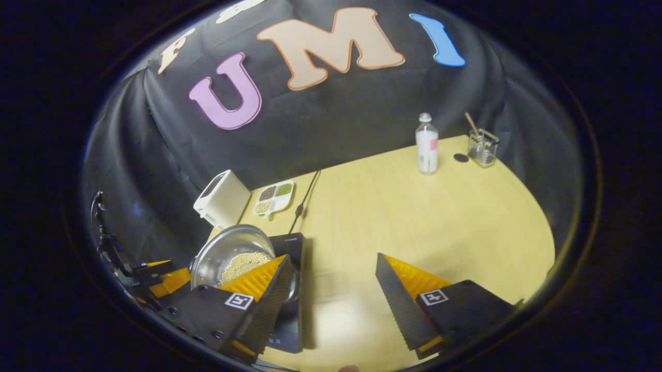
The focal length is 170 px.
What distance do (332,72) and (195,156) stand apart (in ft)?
2.161

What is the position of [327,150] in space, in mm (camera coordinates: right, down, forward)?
(-14, -162, 571)

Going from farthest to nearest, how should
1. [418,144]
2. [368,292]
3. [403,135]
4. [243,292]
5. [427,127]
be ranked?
[403,135] > [418,144] > [427,127] > [368,292] > [243,292]

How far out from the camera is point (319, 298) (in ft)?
0.884

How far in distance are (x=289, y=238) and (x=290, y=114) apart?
16.23 inches

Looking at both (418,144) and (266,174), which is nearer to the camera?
(418,144)

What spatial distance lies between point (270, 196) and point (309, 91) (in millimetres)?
437

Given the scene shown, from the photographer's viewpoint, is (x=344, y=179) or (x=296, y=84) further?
(x=344, y=179)

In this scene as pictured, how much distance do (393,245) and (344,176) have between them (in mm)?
318

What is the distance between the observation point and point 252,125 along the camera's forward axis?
0.487 metres

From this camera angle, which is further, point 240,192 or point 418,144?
point 240,192

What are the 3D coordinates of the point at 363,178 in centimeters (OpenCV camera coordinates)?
(10.2, -4.3, 51.8)

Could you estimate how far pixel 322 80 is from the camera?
374mm

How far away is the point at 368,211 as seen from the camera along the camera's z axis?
0.412 meters

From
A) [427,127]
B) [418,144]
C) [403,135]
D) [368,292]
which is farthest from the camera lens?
[403,135]

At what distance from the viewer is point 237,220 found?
22.36 inches

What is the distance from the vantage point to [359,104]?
43.4 cm

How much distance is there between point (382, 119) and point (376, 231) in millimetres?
387

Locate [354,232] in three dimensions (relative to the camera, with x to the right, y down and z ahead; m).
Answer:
(0.053, 0.113, 0.378)

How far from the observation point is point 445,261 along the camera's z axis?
0.236 metres

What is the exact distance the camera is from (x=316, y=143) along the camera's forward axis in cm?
55.0

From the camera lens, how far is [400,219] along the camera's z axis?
0.357m

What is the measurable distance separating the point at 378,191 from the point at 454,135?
43.0 centimetres
